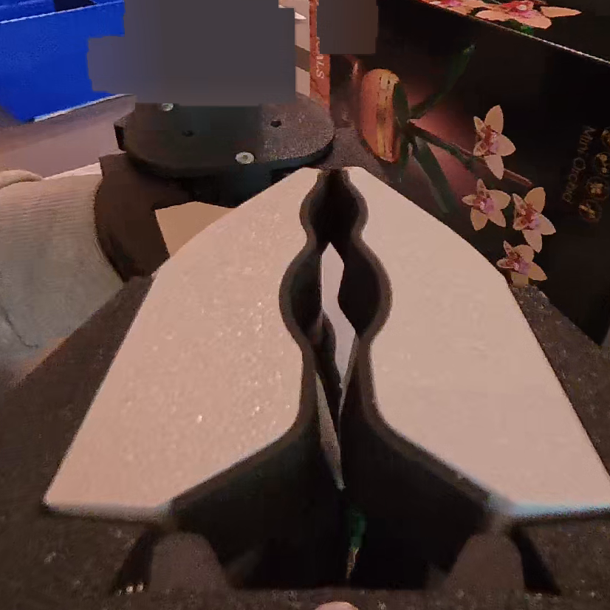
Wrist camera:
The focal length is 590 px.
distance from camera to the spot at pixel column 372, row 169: 20.2 centimetres
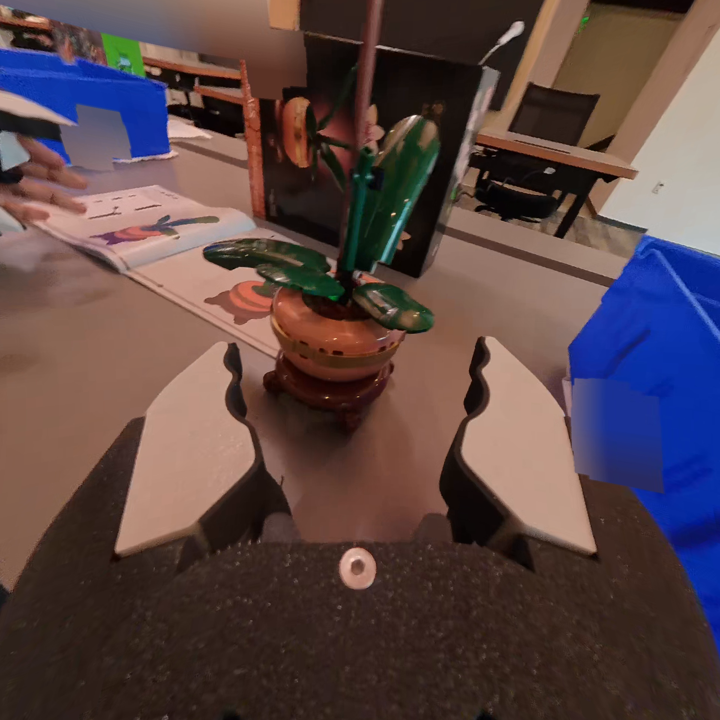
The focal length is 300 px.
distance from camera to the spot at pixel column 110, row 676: 3.9 centimetres
